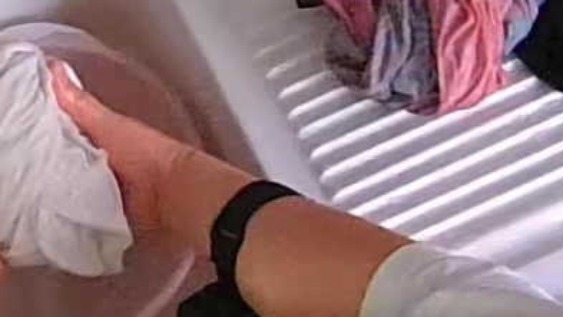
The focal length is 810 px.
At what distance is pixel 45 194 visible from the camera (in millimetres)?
465

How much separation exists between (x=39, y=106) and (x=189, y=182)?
0.391 ft

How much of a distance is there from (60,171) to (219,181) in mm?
113

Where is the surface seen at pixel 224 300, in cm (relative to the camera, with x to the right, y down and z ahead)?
(-3.6, 9.0, 50.6)

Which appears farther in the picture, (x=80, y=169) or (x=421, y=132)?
(x=421, y=132)

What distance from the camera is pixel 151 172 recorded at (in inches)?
21.29

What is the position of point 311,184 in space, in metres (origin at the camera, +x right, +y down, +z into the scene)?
(0.021, 0.019, 0.591)

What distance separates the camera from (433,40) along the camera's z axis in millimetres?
555

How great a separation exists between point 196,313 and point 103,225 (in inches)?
3.23

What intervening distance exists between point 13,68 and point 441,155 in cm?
30.2

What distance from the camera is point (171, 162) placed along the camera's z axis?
540 millimetres

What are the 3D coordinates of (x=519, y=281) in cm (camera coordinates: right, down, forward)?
(11.1, 5.8, 39.3)

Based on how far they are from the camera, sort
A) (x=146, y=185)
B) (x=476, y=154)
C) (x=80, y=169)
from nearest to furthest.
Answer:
(x=80, y=169) < (x=146, y=185) < (x=476, y=154)

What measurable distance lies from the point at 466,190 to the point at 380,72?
0.359 feet

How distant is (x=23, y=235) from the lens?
0.463 metres

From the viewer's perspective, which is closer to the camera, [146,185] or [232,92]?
[146,185]

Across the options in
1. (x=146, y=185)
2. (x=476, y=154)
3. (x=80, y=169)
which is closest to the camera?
(x=80, y=169)

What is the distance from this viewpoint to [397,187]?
1.933 ft

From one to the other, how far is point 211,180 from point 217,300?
8.3 centimetres

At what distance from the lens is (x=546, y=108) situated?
614mm

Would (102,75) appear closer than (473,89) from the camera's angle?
No

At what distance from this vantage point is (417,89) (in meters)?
0.564

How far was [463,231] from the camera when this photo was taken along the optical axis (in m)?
0.597
